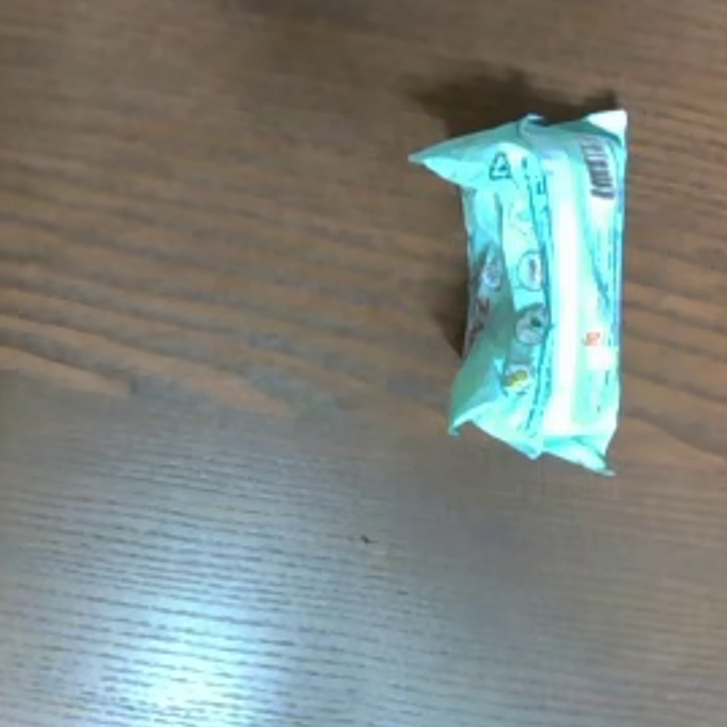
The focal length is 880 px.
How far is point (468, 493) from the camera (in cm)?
31.6
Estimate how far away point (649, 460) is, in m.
0.32
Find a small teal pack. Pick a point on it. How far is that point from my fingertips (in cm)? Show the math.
Where the fingertips would meet: at (363, 563), depth ≈ 9.5 cm
Small teal pack: at (536, 171), depth ≈ 28.1 cm
Forward = object depth - fingertip depth = 28.1 - 9.5 = 18.6 cm
Right of the fingertips ≈ 5.3 cm
Down from the fingertips ≈ -6.0 cm
Straight-line distance = √(forward² + right² + down²) = √(18.6² + 5.3² + (-6.0)²) = 20.2 cm
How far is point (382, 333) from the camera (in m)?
0.32
